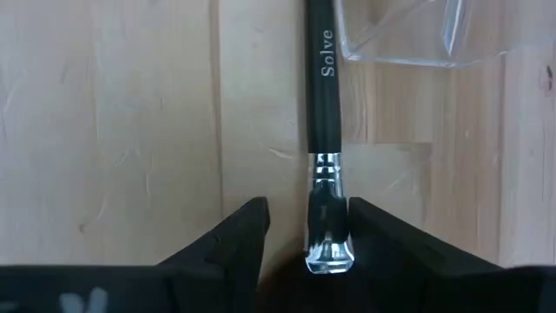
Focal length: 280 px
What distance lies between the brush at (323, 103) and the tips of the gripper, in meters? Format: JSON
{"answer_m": 0.040}
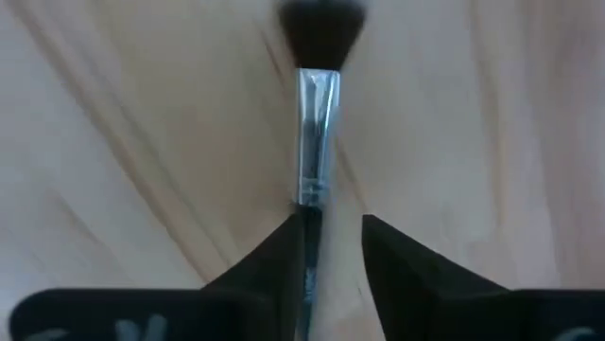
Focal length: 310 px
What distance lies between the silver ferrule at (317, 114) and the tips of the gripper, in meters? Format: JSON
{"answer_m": 0.039}
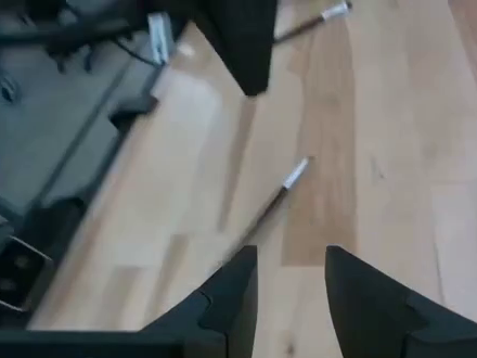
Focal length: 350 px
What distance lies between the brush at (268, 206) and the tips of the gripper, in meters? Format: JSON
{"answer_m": 0.143}
